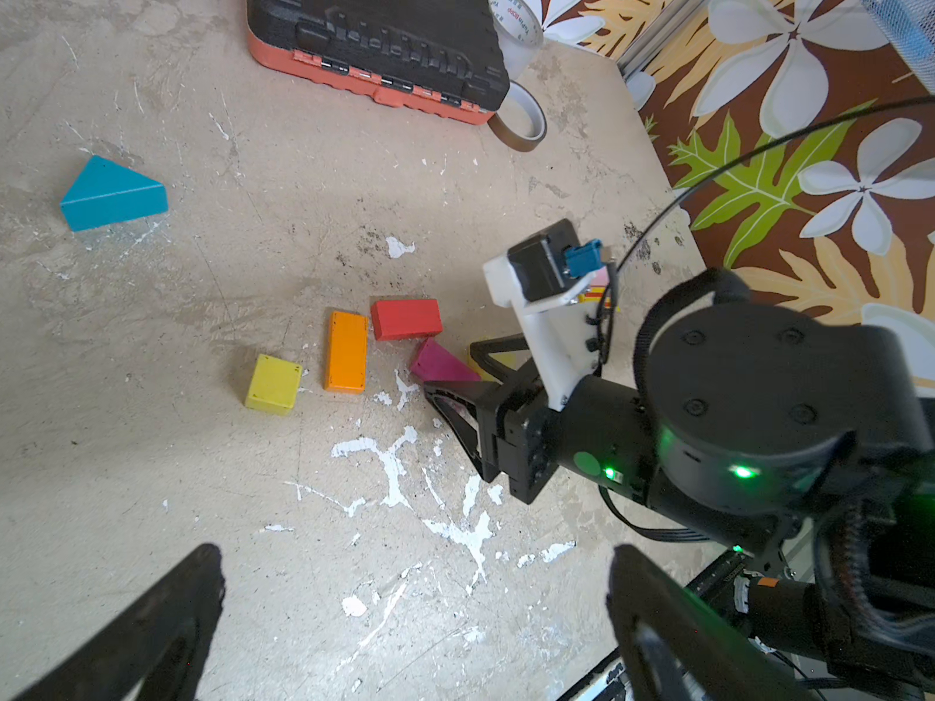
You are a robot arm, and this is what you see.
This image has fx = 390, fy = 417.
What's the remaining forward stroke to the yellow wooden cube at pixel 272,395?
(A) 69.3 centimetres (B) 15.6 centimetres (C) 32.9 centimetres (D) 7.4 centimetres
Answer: B
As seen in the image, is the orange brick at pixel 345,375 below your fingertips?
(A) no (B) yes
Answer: A
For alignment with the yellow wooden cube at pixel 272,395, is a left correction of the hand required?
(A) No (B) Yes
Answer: B
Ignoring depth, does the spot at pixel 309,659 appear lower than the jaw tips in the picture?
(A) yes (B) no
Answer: A
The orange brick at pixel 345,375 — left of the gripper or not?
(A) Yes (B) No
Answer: A
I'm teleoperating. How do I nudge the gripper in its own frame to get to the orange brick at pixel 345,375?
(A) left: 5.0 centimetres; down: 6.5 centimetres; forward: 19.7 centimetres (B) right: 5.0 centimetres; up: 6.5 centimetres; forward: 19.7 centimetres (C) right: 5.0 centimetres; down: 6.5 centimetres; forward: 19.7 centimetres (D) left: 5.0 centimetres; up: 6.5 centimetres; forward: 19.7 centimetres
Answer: A
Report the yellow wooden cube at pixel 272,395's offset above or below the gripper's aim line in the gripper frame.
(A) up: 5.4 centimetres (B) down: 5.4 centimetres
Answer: B
